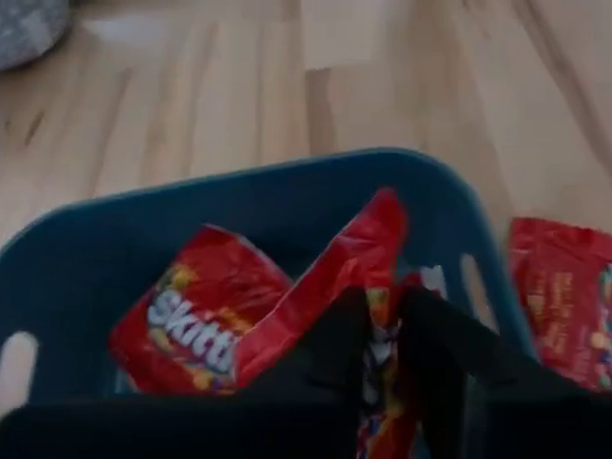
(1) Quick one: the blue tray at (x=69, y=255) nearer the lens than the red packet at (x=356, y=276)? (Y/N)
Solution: N.
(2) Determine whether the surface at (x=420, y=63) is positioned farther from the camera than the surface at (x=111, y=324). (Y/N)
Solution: Y.
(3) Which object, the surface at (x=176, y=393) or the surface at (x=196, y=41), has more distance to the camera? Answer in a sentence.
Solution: The surface at (x=196, y=41) is farther.
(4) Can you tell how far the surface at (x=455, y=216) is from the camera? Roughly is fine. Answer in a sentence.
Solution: The depth is 12 centimetres.
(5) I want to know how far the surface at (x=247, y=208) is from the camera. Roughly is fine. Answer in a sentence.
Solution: The depth is 15 centimetres.
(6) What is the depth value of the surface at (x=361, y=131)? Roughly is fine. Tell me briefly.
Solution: Roughly 21 centimetres.
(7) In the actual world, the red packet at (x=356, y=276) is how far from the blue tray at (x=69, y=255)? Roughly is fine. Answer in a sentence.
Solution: They're about 11 centimetres apart.
